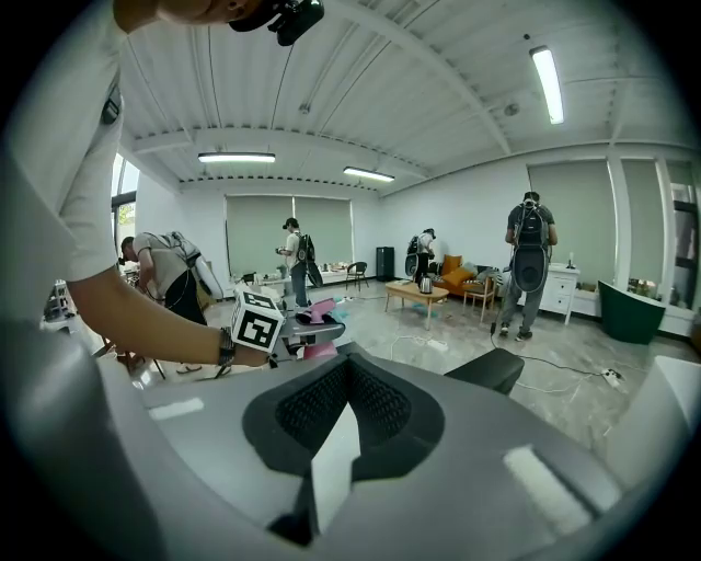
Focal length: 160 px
<question>Find the depth of the bottle located at (318, 317).</question>
<answer>It's 0.32m away.</answer>
<question>Find the depth of the surface at (425, 283).</question>
<answer>It's 2.01m away.</answer>
<question>Find the depth of the surface at (446, 199).</question>
<answer>It's 3.28m away.</answer>
<question>Find the depth of the surface at (233, 250).</question>
<answer>It's 3.54m away.</answer>
<question>Find the depth of the surface at (497, 283).</question>
<answer>It's 2.42m away.</answer>
<question>Find the depth of the surface at (417, 267).</question>
<answer>It's 3.13m away.</answer>
<question>What's the distance between the surface at (492, 252) and the bottle located at (318, 317)?</question>
<answer>Straight line: 3.66m.</answer>
